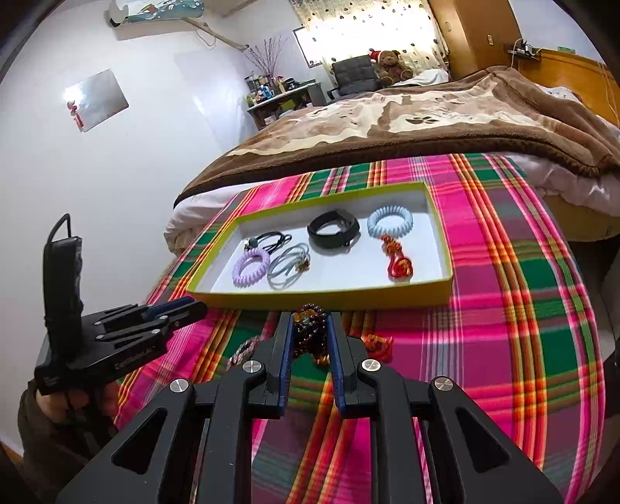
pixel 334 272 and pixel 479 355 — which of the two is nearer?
pixel 479 355

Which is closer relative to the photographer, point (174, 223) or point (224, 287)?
point (224, 287)

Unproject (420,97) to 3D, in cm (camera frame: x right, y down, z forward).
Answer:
(64.8, -94.2, 103.0)

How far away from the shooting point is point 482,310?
14.9 centimetres

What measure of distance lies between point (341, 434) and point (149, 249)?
1.57 meters

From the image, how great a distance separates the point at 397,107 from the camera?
92.0cm

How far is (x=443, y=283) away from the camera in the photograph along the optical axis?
0.493ft

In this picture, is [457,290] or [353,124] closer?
[457,290]

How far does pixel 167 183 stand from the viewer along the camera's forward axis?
139.9cm

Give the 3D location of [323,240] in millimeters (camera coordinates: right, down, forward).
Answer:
(17, -22, 260)

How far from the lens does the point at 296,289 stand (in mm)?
241

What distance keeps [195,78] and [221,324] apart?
2257mm

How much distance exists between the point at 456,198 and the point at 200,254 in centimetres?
40.0

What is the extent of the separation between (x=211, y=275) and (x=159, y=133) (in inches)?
64.35

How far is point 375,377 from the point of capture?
6.8 centimetres

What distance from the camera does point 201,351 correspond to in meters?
0.23

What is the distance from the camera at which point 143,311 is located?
194mm

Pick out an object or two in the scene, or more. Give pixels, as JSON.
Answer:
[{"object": "dark beaded bracelet", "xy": [310, 330]}]
